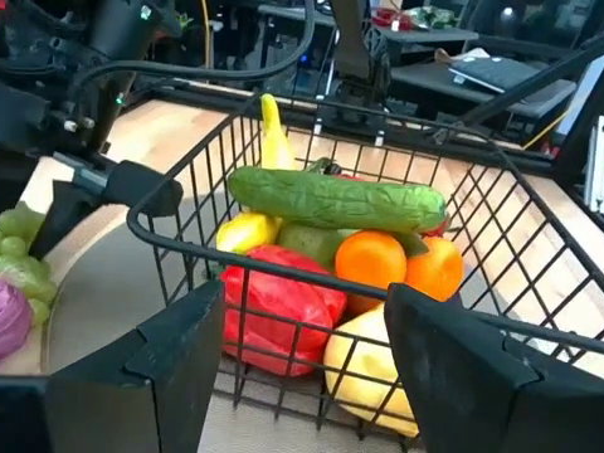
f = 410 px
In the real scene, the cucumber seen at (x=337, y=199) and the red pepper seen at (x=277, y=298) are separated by 7.4 centimetres, point to point.
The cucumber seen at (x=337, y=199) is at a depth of 26.1 centimetres.
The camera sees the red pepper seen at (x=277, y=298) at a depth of 23.4 centimetres.
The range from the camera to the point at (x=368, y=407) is 22.4 centimetres.
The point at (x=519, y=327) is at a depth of 15.4 centimetres.
